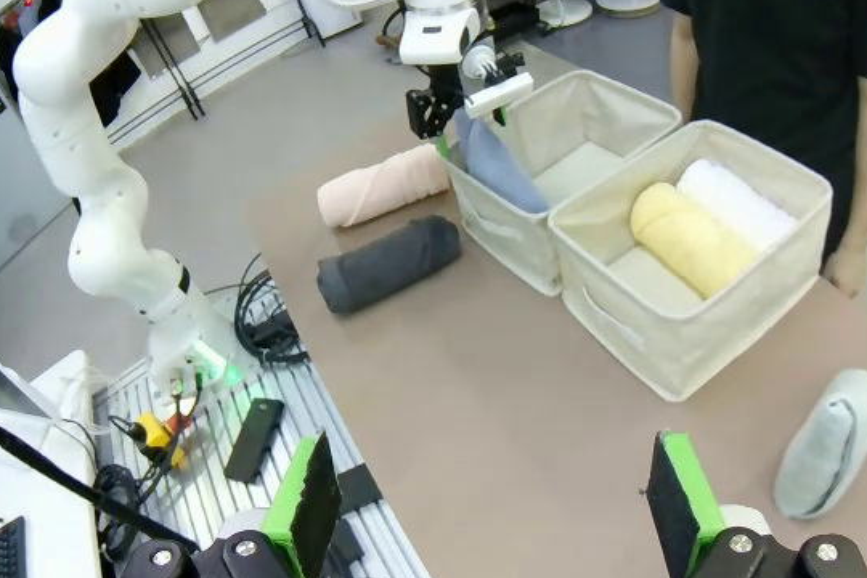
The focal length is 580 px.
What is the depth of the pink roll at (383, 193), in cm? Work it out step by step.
Actual size ≈ 7.8 cm
Edge pixels: (373, 166), (390, 211)
Apparent size = sqrt((390 - 373)^2 + (211 - 166)^2) = 48 px
Distance from the camera = focal length * actual size / apparent size = 580 * 7.8 / 48 = 94.2 cm
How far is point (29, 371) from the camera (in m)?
2.404
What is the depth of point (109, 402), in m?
1.017
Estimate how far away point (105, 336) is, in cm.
239.3
